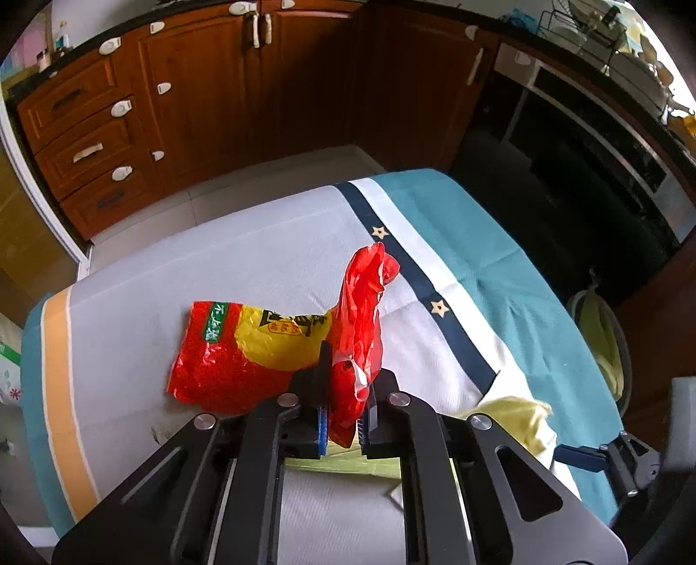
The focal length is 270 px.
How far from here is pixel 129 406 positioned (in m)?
0.133

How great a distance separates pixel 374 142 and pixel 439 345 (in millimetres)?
991

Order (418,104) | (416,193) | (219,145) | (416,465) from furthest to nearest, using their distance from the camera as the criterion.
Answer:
(219,145), (418,104), (416,193), (416,465)

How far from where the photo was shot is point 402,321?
0.195 meters

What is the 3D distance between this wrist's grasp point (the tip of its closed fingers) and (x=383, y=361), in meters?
0.059

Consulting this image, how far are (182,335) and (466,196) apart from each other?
1.096ft

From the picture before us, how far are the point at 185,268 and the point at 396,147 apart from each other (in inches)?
35.44

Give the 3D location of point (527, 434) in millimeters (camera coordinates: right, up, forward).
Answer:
(125, -102, 123)

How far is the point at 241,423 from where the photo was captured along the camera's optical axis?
7.0 centimetres

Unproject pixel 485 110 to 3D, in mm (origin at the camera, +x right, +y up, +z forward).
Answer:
(376, 443, 506)

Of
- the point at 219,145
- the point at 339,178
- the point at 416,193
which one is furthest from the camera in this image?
the point at 339,178

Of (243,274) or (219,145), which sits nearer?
(243,274)

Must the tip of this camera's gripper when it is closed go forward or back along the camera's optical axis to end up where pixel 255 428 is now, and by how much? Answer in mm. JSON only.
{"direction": "back", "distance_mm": 70}

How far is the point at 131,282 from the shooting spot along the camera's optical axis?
0.185m

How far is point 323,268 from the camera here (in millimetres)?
214

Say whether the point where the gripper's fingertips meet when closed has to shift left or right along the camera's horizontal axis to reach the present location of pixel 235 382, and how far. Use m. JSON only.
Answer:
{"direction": "left", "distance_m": 0.057}

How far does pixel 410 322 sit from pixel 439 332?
0.025 m

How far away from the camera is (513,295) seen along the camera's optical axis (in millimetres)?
218

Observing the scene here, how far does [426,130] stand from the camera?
0.719 metres

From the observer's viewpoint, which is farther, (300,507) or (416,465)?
(300,507)

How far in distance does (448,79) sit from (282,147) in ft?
2.172

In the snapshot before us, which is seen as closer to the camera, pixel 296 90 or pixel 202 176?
pixel 296 90

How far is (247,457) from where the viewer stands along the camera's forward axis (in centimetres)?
5.0

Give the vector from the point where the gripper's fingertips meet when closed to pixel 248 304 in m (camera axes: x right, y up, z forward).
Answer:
(-0.067, 0.018, 0.059)

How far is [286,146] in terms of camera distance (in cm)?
94.0

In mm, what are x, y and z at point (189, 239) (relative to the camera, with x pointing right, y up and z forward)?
(-138, 39, 216)

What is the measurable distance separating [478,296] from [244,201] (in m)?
0.879
